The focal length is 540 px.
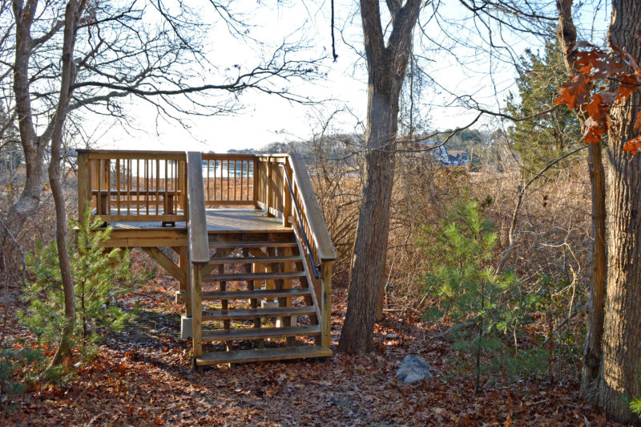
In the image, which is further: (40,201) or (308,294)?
(40,201)

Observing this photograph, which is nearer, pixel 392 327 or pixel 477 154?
pixel 392 327

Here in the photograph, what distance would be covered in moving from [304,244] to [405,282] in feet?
8.39

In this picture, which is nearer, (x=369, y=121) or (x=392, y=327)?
(x=369, y=121)

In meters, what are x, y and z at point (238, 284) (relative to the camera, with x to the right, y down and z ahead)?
(-1.96, 1.69, 12.87)

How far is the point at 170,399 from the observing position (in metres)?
5.61

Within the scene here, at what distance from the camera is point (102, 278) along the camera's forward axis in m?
5.80

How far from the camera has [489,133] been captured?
10.4 meters

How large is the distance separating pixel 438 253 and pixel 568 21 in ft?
14.3

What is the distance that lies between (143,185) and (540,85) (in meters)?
15.8

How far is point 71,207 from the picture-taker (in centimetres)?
1553

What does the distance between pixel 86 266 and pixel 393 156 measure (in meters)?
4.77

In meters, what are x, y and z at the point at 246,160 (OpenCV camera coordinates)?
(-1.39, -0.98, 10.11)

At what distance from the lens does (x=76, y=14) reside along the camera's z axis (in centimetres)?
885

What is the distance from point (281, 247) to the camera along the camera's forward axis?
8586 mm

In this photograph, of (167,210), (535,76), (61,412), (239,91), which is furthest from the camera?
(239,91)

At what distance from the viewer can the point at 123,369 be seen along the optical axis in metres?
6.13

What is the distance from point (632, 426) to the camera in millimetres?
4512

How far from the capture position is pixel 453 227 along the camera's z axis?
5285mm

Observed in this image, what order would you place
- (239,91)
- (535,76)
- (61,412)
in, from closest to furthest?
(61,412)
(535,76)
(239,91)

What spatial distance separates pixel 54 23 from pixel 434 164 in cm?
876

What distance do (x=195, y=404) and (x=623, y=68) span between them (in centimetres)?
477

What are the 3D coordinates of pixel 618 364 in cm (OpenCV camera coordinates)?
(256, 130, 463)
